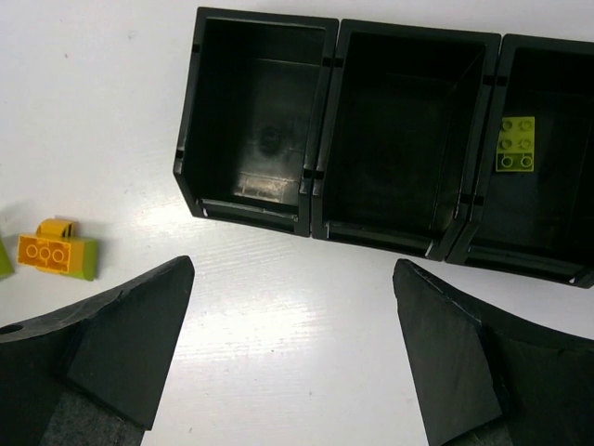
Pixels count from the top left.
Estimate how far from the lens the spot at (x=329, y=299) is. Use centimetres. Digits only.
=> 37.1
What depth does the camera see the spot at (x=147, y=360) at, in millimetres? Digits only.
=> 109
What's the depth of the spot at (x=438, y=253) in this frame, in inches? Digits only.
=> 12.3
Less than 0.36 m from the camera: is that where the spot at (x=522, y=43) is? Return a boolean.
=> true
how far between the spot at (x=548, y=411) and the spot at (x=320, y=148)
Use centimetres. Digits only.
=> 24.8
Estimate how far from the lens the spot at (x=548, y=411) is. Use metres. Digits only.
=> 0.057
